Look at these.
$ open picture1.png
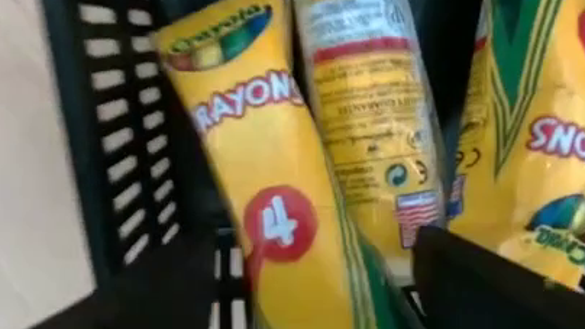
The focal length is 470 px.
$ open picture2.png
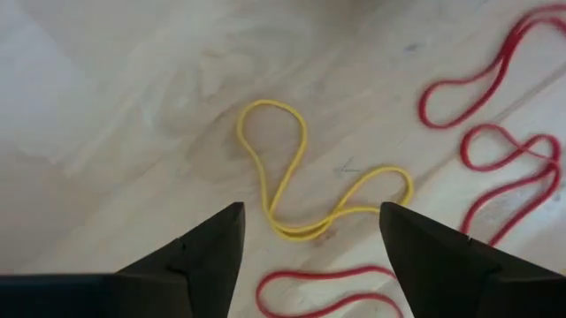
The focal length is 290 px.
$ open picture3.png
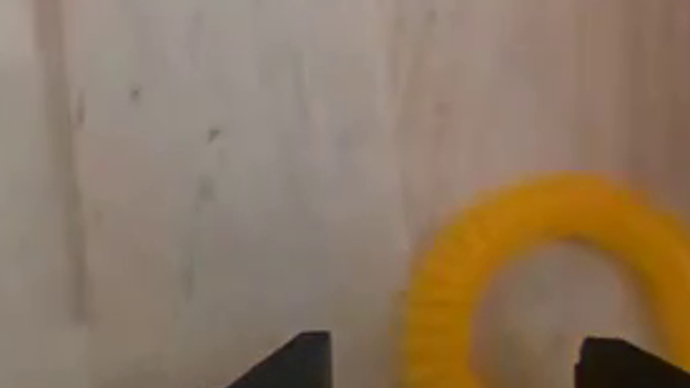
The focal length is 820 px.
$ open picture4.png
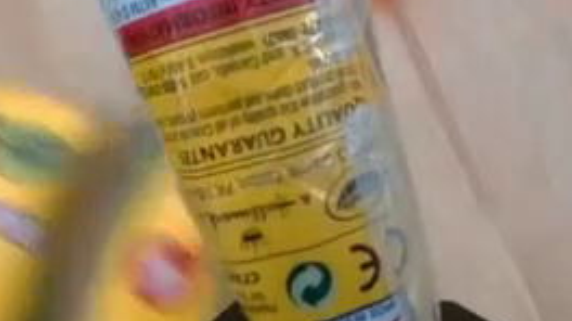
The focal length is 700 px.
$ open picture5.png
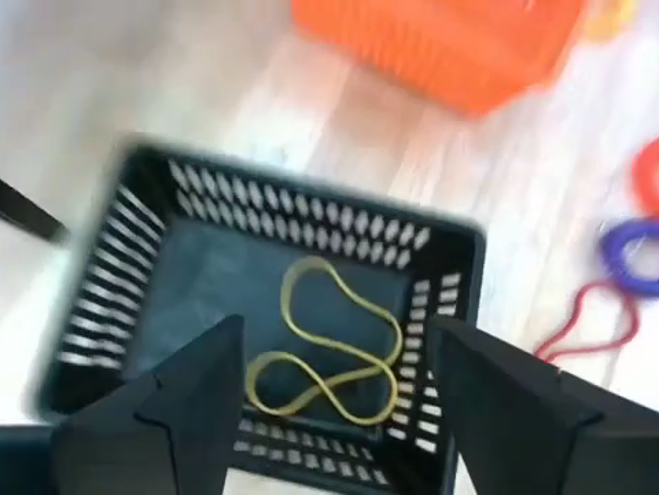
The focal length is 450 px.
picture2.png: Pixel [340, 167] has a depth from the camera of 16cm.
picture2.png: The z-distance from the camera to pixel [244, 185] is 15cm.
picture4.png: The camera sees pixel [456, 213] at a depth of 17cm.
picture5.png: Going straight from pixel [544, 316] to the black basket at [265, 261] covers 15cm.
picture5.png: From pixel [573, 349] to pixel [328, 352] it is 13cm.
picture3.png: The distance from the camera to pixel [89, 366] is 11cm.
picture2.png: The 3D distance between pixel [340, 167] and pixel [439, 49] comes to 8cm.
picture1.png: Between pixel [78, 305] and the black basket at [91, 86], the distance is 4cm.
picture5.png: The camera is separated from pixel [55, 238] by 22cm.
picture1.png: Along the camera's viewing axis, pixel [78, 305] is 7cm out.
